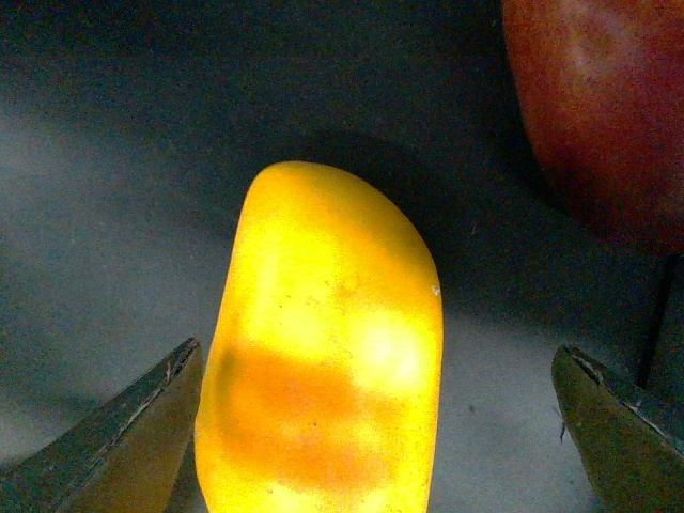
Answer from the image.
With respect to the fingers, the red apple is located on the right.
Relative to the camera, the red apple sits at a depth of 10 centimetres.
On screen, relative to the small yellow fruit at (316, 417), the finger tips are higher.
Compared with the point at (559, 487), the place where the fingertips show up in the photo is higher.
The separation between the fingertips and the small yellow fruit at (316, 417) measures 2 centimetres.
